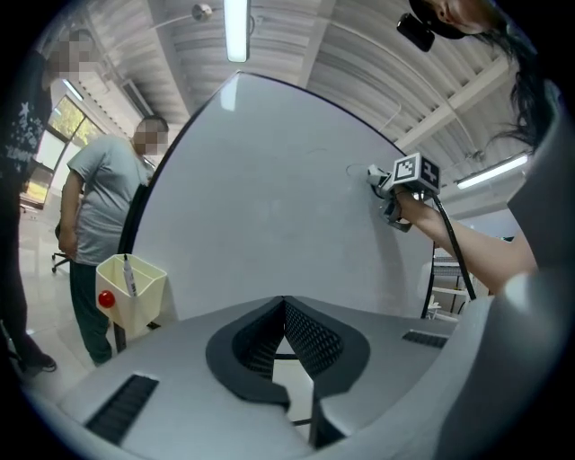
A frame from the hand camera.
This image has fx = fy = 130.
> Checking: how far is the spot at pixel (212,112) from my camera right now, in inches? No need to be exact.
12
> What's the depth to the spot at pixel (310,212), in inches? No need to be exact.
13
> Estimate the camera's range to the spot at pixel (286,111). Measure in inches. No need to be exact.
14
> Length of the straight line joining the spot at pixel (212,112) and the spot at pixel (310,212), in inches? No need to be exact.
16
